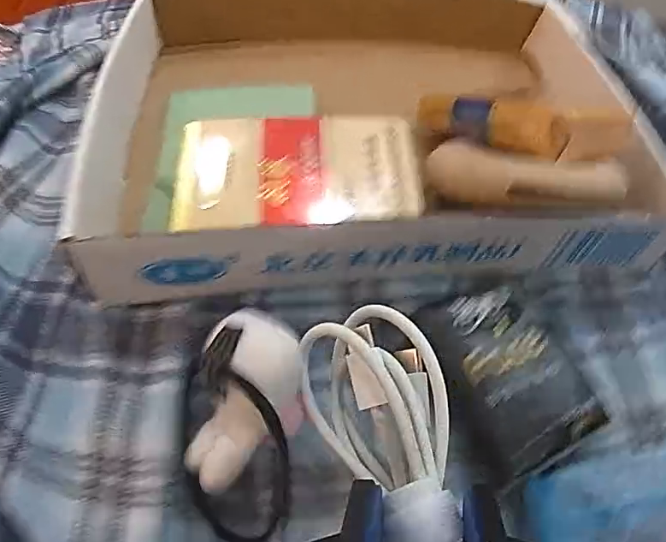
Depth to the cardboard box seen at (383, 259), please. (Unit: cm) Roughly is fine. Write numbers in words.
Eighteen centimetres.
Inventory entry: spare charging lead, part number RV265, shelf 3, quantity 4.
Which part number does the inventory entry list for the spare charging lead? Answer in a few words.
Part number RV265
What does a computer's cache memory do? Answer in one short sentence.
It keeps frequently used data close at hand so the processor can reach it quickly.
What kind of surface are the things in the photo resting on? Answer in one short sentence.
They are resting on a plaid cloth.
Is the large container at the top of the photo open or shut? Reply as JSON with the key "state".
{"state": "open"}
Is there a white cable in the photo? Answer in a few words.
Yes, there is.
